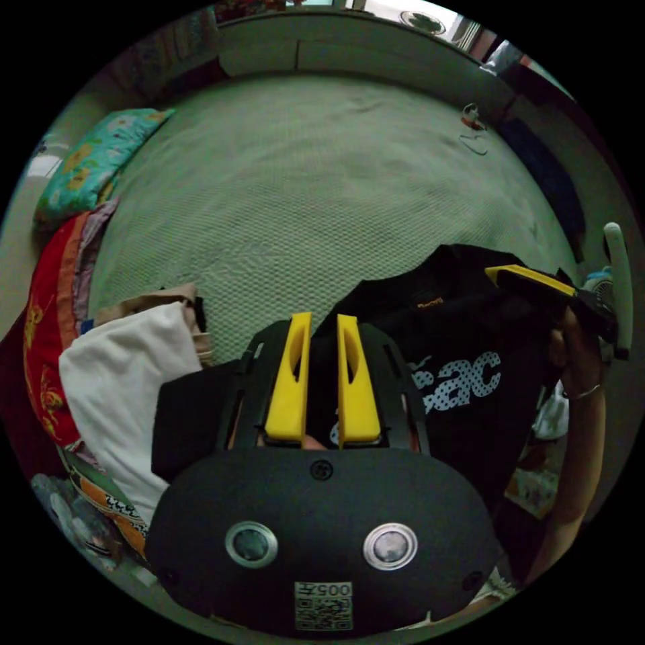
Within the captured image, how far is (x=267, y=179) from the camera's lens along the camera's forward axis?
0.26 metres

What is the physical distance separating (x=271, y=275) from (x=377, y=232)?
0.17m

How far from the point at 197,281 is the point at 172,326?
0.11 metres

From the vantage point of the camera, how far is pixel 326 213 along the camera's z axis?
0.26 metres

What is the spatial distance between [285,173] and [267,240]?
5.84 inches

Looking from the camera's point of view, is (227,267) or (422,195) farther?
(422,195)

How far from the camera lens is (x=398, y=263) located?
0.855 ft

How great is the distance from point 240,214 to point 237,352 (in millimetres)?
211

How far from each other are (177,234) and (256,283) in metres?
0.19

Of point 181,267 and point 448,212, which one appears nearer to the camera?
point 181,267

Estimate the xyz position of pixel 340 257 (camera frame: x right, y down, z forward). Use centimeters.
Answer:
(2.2, -9.6, 25.3)

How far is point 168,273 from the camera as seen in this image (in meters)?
0.23

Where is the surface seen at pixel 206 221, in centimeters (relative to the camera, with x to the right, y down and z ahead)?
(-19.4, -17.3, 24.6)

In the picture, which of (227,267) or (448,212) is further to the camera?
(448,212)

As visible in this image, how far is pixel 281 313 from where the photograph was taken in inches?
9.32

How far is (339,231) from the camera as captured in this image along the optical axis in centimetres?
25.8

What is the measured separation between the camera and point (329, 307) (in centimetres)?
24.5

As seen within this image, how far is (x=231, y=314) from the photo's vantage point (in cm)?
23.1

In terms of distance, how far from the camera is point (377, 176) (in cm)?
28.2

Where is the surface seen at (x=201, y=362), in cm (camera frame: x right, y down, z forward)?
(-13.5, 4.0, 17.9)

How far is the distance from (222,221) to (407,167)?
15.24 inches
